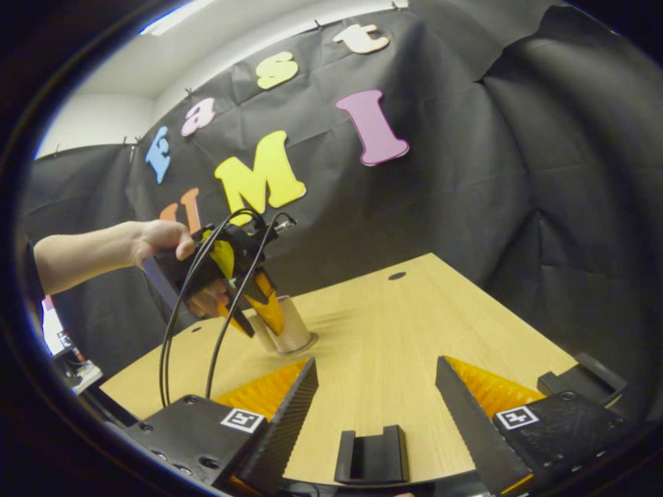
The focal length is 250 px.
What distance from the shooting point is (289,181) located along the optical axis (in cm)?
80.8

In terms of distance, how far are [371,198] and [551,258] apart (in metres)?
0.630

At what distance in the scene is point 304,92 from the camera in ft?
2.546

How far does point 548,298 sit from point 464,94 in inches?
33.66

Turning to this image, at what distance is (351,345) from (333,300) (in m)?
0.289

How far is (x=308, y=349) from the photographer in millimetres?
377

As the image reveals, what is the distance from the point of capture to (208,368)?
0.408m

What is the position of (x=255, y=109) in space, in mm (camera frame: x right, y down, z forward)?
(-362, -669, 855)

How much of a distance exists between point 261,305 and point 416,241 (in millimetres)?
537

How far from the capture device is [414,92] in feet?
2.052

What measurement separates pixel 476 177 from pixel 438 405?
69.7 cm

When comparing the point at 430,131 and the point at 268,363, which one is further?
the point at 430,131

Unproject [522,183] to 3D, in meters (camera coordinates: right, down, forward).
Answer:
(0.568, -0.235, 0.548)

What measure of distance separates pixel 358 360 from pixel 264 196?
0.730 m

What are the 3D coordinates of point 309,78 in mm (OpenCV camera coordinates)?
(-135, -788, 764)

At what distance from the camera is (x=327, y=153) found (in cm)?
74.5

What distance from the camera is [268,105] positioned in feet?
2.732

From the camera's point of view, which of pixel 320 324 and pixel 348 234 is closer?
pixel 320 324

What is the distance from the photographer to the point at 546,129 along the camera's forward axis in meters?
0.381

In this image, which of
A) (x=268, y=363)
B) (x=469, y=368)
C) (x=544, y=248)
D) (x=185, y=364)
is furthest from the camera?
(x=544, y=248)

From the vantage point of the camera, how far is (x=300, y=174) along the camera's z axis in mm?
791

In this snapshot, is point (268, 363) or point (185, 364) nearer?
point (268, 363)

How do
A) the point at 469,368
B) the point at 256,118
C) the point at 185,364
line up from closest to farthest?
the point at 469,368 < the point at 185,364 < the point at 256,118
